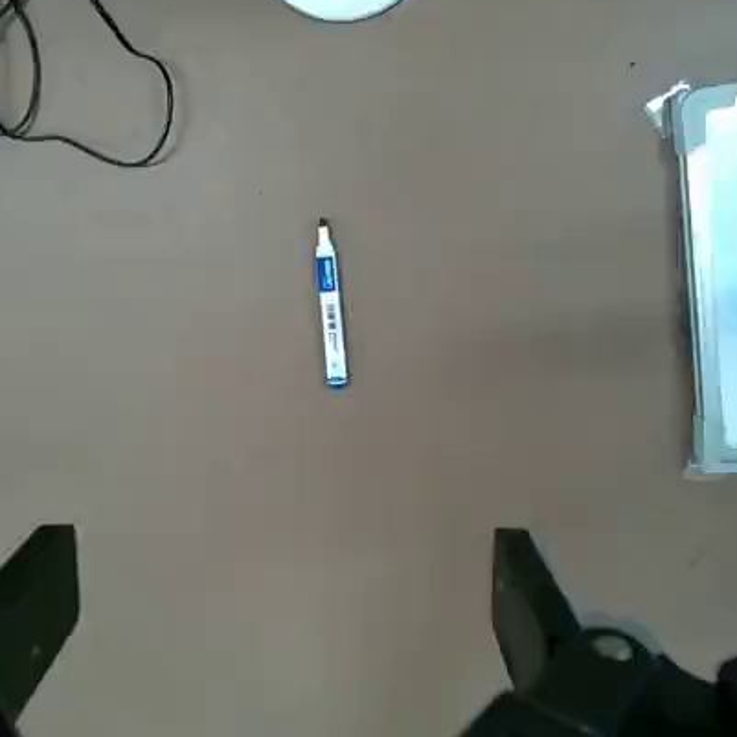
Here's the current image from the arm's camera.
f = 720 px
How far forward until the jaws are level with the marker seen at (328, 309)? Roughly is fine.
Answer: About 17in.
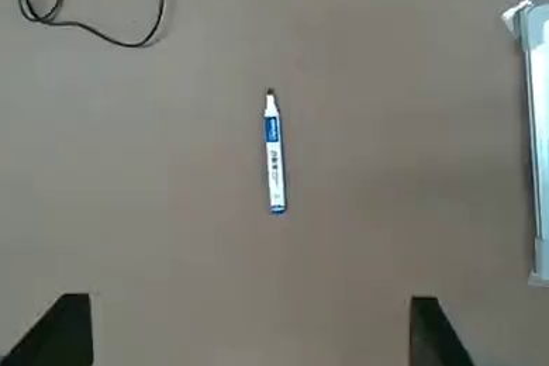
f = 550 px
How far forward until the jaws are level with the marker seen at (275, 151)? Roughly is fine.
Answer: About 17in.
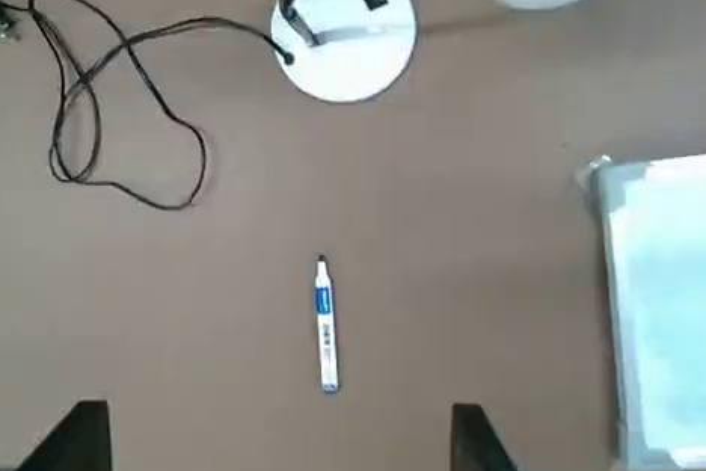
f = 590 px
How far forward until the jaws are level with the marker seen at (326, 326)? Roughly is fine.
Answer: About 16in.
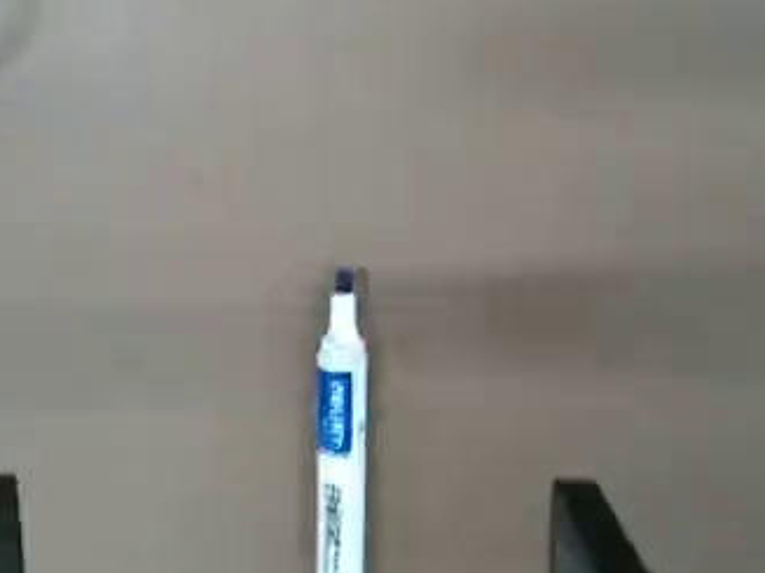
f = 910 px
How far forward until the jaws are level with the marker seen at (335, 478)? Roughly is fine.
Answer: About 5in.
